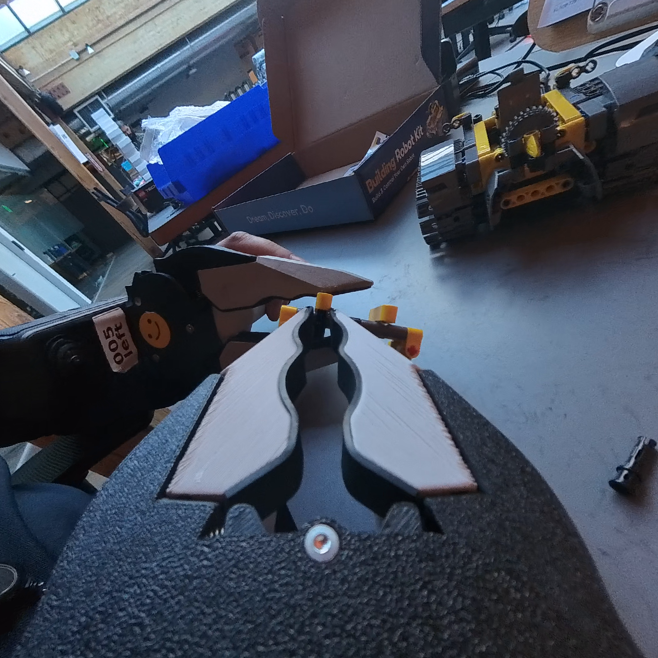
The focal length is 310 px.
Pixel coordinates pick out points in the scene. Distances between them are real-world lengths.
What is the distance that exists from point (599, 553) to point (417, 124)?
0.444 metres

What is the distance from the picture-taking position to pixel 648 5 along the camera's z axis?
25.4 cm

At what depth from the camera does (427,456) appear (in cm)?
7.0

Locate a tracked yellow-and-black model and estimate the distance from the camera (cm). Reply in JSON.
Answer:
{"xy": [536, 162], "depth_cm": 18.7}

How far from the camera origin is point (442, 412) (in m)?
0.082

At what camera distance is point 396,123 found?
50.2 cm

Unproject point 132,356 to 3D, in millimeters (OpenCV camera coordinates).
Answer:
(-129, 18, 202)

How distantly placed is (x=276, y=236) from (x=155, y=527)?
48.6cm

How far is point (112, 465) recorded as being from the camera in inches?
31.60

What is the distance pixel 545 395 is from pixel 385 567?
0.454 ft

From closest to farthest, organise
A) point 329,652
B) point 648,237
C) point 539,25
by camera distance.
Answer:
1. point 329,652
2. point 648,237
3. point 539,25

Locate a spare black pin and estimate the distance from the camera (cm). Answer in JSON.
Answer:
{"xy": [632, 469], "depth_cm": 11.1}

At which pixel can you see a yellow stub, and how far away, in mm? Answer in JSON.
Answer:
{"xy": [323, 300], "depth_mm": 149}

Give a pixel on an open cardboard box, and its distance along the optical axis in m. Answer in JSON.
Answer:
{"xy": [335, 94], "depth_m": 0.556}

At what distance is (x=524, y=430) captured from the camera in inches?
5.55

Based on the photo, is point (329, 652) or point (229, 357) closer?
point (329, 652)

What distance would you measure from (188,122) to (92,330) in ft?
2.176

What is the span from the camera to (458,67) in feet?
1.773

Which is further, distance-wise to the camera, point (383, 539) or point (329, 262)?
point (329, 262)

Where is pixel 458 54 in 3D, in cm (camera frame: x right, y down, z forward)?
(104.7, -220.3, 264.8)

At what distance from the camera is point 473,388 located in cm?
16.7
